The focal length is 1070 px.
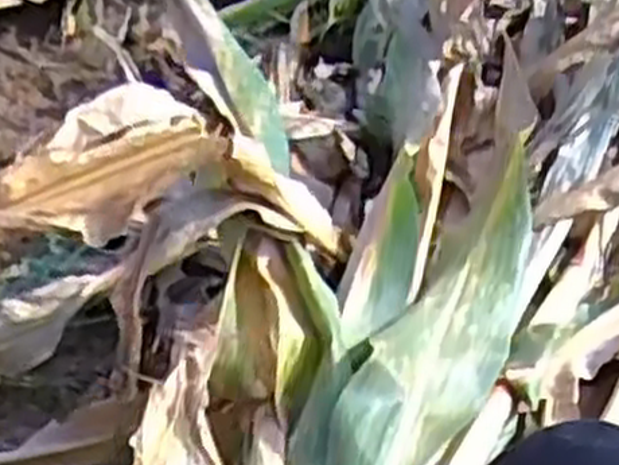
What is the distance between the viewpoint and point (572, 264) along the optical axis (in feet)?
3.352

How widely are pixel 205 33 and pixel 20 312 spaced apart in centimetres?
31.2

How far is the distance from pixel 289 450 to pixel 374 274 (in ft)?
0.619

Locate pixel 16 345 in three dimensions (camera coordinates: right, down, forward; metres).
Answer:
(-0.267, 0.109, 1.038)

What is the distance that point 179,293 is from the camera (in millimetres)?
1164

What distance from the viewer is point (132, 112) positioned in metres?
0.719

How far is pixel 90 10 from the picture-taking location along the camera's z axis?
75.20 inches

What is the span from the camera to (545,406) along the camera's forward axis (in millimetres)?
898

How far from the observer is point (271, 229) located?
0.834 metres

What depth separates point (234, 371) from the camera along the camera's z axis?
0.805m

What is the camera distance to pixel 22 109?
1694mm

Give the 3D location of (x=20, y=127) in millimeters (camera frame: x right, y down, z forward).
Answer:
(-408, -145, 1657)

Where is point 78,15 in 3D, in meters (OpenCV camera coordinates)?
(-0.367, -0.347, 1.887)

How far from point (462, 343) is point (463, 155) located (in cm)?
35.0

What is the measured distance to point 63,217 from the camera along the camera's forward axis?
69.0 cm
